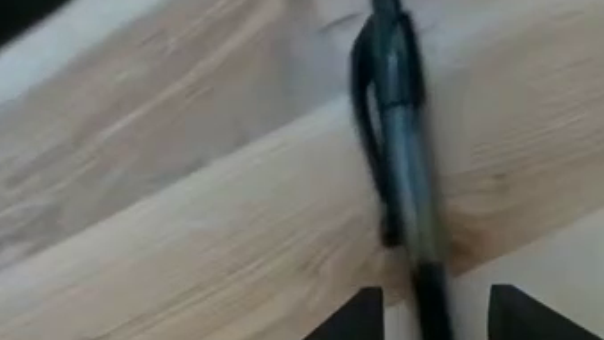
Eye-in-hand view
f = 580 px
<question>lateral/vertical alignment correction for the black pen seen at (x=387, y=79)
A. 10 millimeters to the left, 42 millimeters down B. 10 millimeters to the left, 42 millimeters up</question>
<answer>B.</answer>
